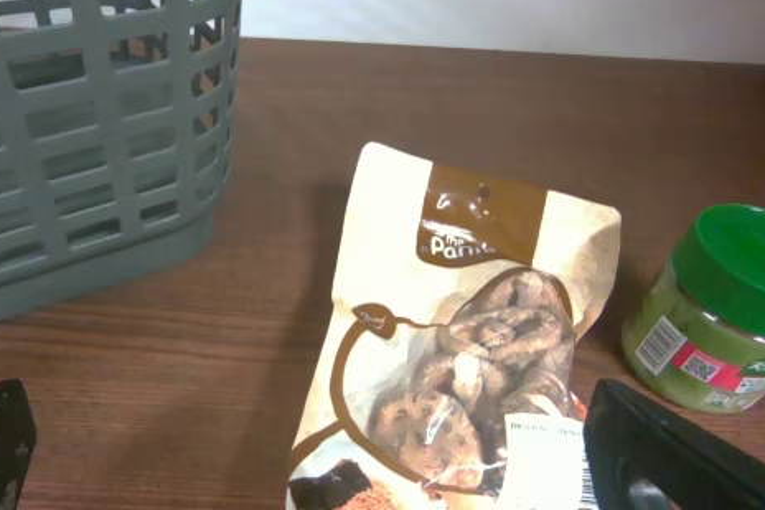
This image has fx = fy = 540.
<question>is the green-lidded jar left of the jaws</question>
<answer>no</answer>
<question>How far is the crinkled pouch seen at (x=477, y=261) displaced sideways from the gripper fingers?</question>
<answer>3.5 inches to the right</answer>
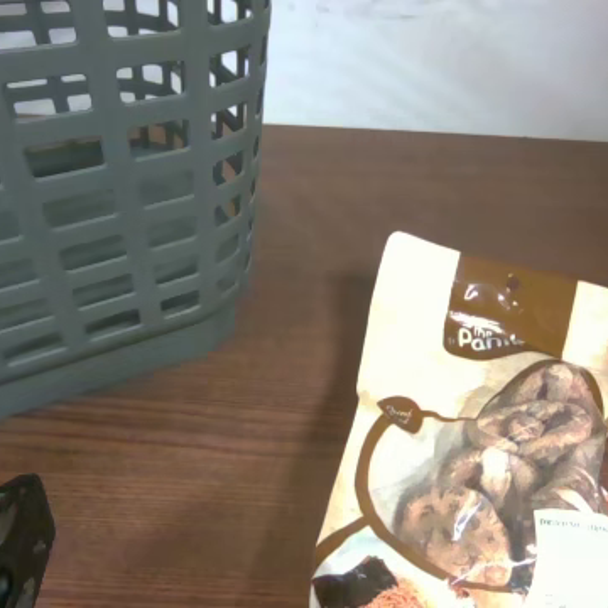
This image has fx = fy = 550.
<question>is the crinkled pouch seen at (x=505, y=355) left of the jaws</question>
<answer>no</answer>
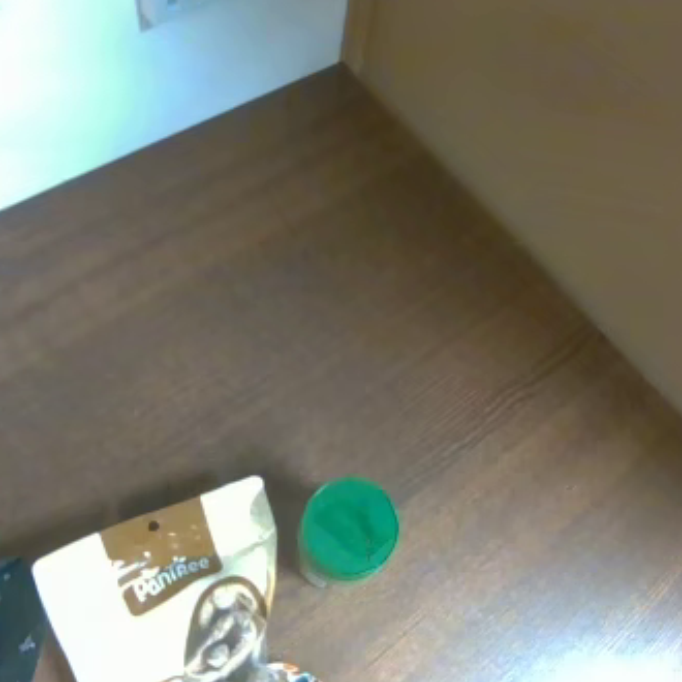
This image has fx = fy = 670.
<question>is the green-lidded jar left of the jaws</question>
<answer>yes</answer>
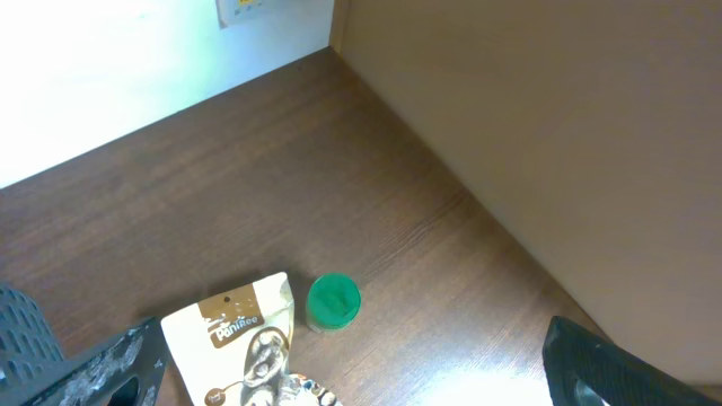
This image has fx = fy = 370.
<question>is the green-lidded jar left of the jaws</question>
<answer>yes</answer>
